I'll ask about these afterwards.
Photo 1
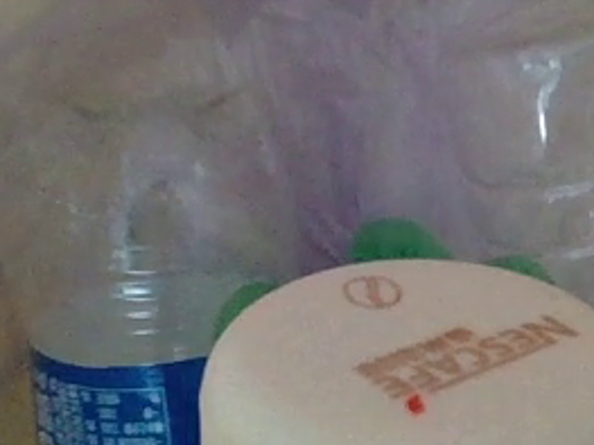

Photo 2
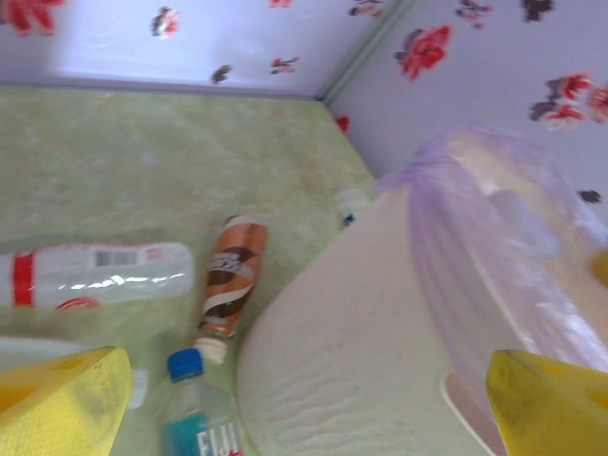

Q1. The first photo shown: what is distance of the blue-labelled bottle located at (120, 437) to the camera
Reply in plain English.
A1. The blue-labelled bottle located at (120, 437) sits about 16.7 cm away.

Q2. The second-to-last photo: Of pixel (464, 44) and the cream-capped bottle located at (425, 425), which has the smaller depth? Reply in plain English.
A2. I'd say the cream-capped bottle located at (425, 425).

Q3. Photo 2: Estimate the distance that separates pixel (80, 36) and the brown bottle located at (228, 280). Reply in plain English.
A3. Somewhere around 34.6 cm.

